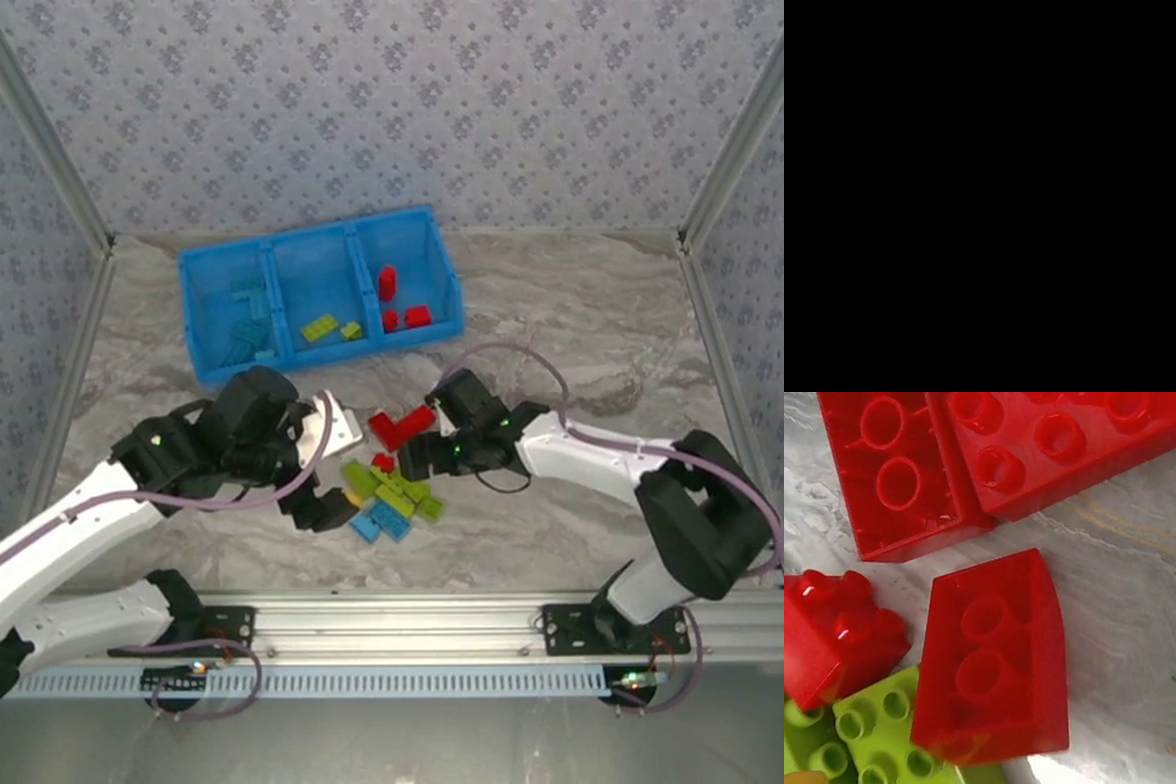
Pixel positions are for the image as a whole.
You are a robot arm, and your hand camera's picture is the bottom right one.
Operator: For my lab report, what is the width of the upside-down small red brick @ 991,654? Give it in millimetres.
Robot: roughly 36 millimetres
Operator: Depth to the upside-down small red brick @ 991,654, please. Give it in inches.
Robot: Approximately 4.4 inches.
